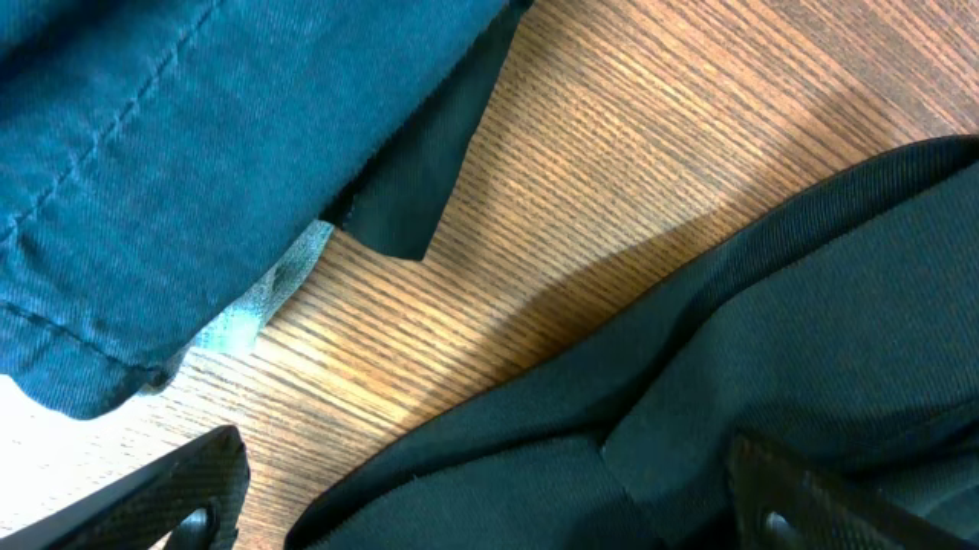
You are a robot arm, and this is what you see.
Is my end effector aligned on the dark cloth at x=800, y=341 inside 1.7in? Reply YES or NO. NO.
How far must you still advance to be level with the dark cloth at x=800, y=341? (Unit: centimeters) About 4cm.
